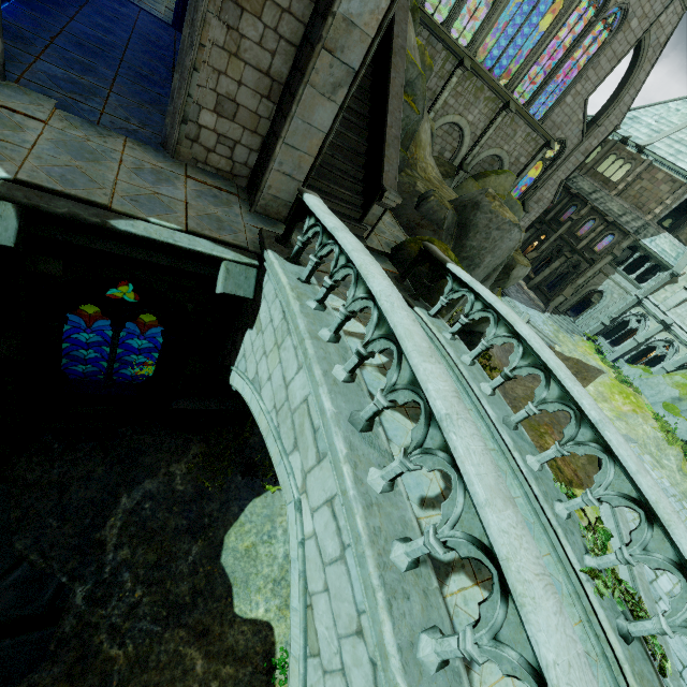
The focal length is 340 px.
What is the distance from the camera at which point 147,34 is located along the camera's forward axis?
1129cm

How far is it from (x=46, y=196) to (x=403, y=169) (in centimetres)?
1183

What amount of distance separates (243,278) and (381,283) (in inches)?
126

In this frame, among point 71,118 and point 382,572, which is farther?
point 71,118

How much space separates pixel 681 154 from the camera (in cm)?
2973

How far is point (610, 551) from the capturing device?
1546cm

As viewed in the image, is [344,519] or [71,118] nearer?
[344,519]

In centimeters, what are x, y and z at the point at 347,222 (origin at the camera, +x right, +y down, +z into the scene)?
(9, -301, 856)

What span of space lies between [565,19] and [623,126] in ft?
62.9

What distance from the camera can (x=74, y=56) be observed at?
25.2 ft

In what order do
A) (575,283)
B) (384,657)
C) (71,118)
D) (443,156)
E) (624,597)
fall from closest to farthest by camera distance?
(384,657)
(624,597)
(71,118)
(443,156)
(575,283)

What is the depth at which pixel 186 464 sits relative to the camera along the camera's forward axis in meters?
8.95

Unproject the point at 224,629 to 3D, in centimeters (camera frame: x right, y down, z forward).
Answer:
(-261, 629, 755)

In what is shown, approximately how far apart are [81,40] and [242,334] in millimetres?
8516

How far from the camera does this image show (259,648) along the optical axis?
7566 mm

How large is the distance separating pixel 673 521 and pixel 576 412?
57.7 inches

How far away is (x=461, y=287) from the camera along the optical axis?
677cm

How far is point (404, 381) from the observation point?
340 centimetres

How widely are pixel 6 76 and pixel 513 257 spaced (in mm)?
15681

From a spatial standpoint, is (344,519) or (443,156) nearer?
(344,519)

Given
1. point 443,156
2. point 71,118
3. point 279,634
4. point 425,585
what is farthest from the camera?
point 443,156

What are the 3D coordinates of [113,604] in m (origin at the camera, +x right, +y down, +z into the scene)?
(-4.73, 5.37, 7.06)

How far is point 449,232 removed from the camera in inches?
471
